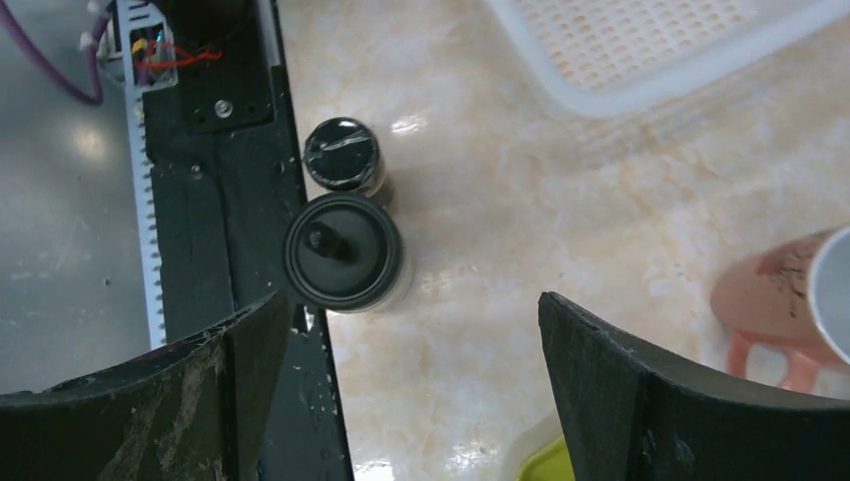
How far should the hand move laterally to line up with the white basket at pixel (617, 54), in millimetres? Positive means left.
-158
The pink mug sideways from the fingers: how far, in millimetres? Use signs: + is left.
-198
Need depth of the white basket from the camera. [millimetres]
342
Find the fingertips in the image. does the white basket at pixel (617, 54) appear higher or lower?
higher
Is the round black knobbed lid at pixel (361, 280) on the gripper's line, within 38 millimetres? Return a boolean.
false
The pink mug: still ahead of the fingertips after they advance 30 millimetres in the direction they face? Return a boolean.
true
